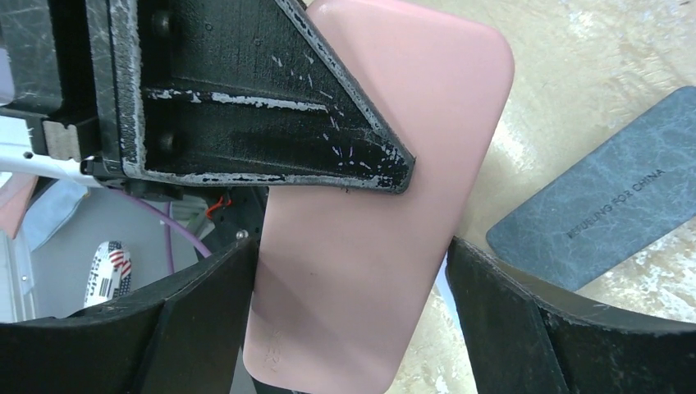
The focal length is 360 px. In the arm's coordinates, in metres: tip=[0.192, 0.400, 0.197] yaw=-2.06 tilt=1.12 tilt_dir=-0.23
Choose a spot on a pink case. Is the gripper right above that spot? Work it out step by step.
Pink case: pixel (354, 245)
Where the gripper would land: (350, 264)
Offset right in the image ≈ 0.011 m
Offset up in the image ≈ 0.006 m
Image right, in the arm's axes = (cos(yaw), sin(yaw)) = (cos(-2.06), sin(-2.06)) = (-0.470, -0.883)
Image up, in the arm's axes = (-sin(yaw), cos(yaw)) = (0.883, -0.470)
Move = offset right × image right + offset up × image up = 0.011 × (-0.470, -0.883) + 0.006 × (0.883, -0.470) = (0.000, -0.013) m
New position = tip + move = (0.192, 0.400) + (0.000, -0.013) = (0.192, 0.387) m
Distance to move = √(0.000² + (-0.013)²) = 0.013 m
Lined up (within 0.02 m)? 0.013 < 0.02, so yes
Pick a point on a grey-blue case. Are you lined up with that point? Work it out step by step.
Grey-blue case: pixel (620, 200)
Where the gripper would land: (350, 264)
Offset right in the image ≈ 0.122 m
Offset up in the image ≈ 0.046 m
Image right, in the arm's axes = (cos(yaw), sin(yaw)) = (cos(-2.06), sin(-2.06)) = (-0.470, -0.883)
Image up, in the arm's axes = (-sin(yaw), cos(yaw)) = (0.883, -0.470)
Move = offset right × image right + offset up × image up = 0.122 × (-0.470, -0.883) + 0.046 × (0.883, -0.470) = (-0.017, -0.129) m
New position = tip + move = (0.192, 0.400) + (-0.017, -0.129) = (0.175, 0.271) m
Distance to move = √((-0.017)² + (-0.129)²) = 0.130 m
Lined up (within 0.02 m)? 0.130 ≥ 0.02, so no
